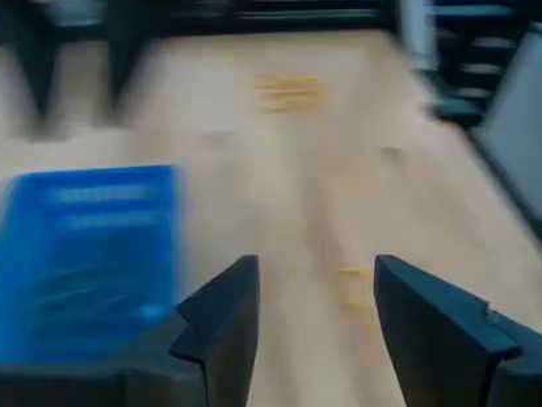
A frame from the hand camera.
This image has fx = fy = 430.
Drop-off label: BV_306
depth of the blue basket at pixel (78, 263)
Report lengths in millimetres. About 303mm.
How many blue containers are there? There is one blue container.
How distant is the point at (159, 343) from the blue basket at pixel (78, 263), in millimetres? About 269mm.
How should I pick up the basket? Grip it by its rim and keep it level.
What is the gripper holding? Nothing, it looks empty.
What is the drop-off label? The drop-off label is BV_306.
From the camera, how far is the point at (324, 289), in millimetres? About 308mm.
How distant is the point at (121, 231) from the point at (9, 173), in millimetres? About 136mm.
